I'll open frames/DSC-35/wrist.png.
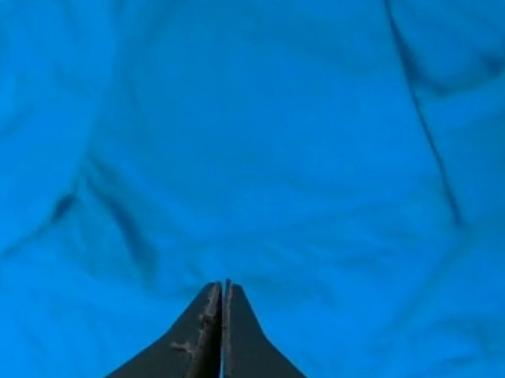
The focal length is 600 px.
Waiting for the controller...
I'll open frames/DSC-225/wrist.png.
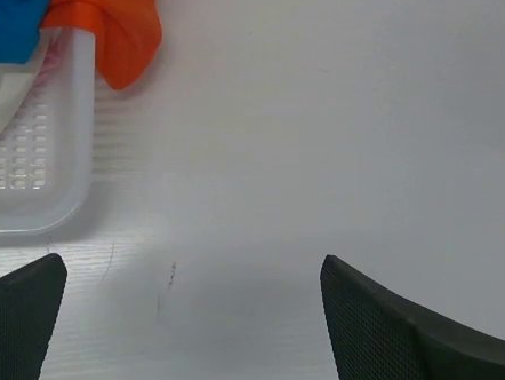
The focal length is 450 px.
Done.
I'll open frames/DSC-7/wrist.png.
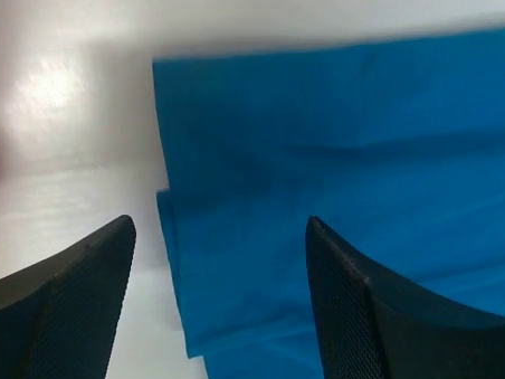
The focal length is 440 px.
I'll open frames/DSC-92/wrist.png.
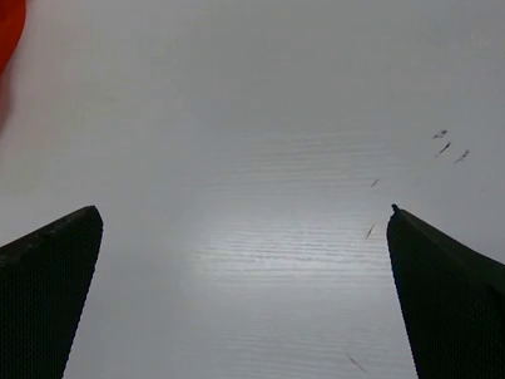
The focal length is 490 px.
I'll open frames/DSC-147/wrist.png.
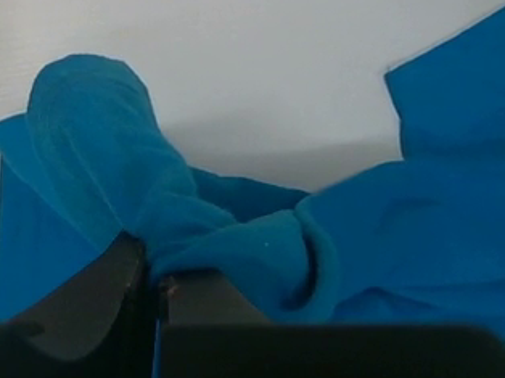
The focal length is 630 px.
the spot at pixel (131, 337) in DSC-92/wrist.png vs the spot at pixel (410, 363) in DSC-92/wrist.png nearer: The spot at pixel (410, 363) in DSC-92/wrist.png
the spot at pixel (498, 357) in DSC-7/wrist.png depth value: 48 mm
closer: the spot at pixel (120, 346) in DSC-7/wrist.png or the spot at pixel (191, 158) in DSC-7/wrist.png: The spot at pixel (191, 158) in DSC-7/wrist.png
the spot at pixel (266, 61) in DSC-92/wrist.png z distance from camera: 429 mm
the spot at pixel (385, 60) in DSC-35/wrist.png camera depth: 257 mm
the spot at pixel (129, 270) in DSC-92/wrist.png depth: 471 mm
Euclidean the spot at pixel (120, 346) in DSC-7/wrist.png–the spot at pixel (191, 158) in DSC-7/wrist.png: 98 mm
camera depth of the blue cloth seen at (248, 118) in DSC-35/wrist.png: 287 mm
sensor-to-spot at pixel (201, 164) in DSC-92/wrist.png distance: 448 mm
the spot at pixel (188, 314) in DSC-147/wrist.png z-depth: 82 mm
